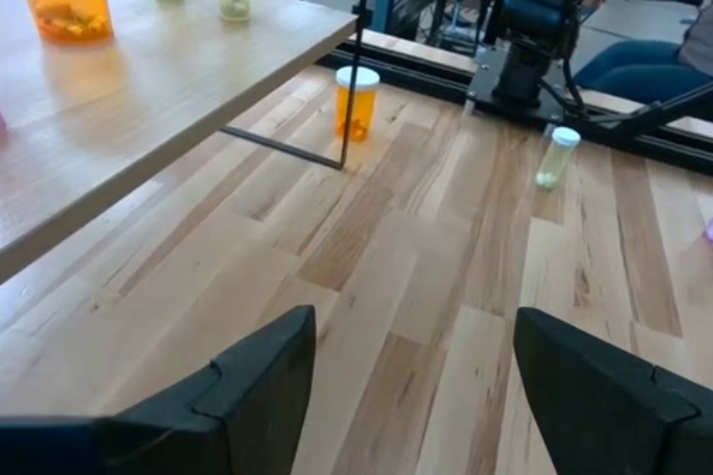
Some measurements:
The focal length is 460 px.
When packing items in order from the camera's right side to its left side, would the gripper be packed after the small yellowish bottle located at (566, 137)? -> yes
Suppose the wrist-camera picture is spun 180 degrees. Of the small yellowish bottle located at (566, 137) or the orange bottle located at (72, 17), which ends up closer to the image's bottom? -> the orange bottle
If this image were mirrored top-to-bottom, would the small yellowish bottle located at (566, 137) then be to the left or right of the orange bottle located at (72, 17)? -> right
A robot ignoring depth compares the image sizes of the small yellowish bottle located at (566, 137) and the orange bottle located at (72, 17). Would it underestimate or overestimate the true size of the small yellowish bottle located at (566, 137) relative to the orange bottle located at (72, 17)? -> underestimate
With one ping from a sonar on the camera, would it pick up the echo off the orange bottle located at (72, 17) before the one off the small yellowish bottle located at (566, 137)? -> yes
